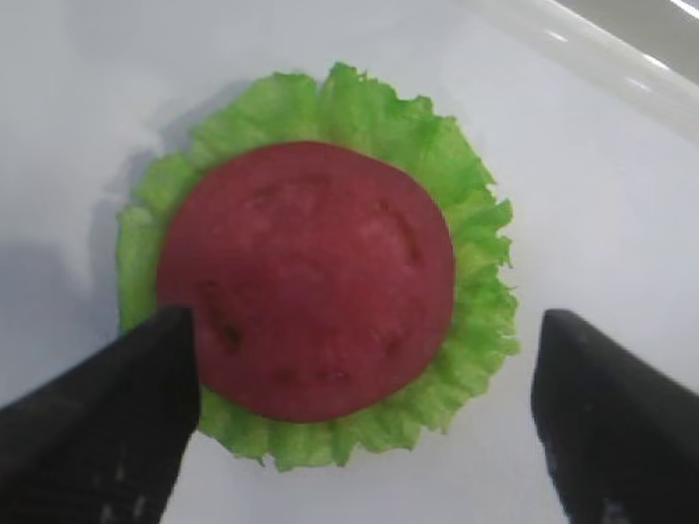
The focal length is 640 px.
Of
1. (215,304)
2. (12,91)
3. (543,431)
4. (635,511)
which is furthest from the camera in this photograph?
(12,91)

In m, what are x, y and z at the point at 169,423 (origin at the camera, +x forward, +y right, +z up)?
(0.110, -0.030, -0.027)

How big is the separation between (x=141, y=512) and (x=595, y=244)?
172 mm

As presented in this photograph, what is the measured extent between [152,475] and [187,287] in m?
0.076

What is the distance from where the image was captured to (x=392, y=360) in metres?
0.183

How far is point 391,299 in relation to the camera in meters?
0.177

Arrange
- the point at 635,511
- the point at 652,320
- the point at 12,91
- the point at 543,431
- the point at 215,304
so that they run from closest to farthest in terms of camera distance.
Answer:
the point at 635,511, the point at 543,431, the point at 215,304, the point at 12,91, the point at 652,320

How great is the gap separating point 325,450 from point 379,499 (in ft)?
0.143

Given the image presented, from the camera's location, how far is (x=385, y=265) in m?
0.175

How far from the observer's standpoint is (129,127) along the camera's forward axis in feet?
0.652

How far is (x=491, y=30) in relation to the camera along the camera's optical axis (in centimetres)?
20.6

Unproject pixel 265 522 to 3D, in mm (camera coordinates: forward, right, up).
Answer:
(222, -28, -86)

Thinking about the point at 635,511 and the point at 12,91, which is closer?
the point at 635,511

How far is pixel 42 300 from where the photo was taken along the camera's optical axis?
204mm

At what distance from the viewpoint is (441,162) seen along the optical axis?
0.187 meters

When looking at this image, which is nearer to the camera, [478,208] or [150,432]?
[150,432]

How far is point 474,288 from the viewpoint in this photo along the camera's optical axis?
0.632 ft

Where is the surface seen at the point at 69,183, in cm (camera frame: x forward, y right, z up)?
(20.0, -8.6, 2.4)

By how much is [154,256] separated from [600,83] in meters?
0.154

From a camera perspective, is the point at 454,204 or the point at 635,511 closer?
the point at 635,511

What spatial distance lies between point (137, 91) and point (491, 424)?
160 millimetres

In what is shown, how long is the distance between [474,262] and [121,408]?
0.122 m

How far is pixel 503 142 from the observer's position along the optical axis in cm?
21.1
